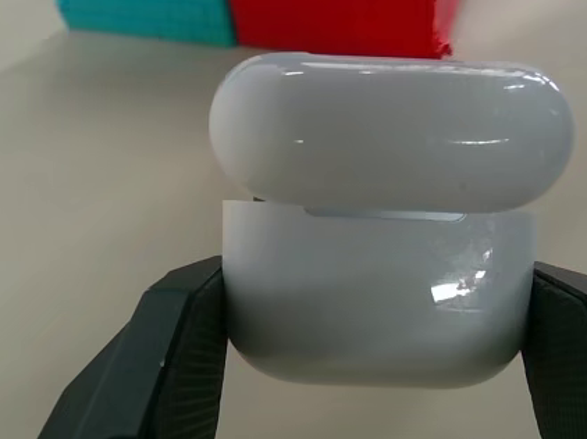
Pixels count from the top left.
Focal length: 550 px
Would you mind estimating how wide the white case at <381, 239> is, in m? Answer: about 0.027 meters
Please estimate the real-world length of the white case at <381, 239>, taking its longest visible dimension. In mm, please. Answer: about 48 millimeters
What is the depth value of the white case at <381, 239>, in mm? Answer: about 83 millimeters
